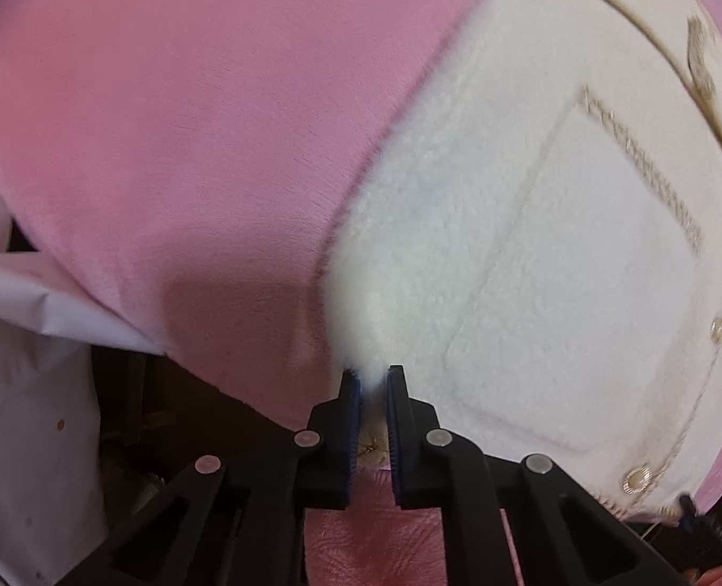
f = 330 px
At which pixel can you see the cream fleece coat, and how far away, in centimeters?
column 542, row 250, 14.2 cm
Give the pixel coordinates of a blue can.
This image doesn't seem to have a blue can in it.
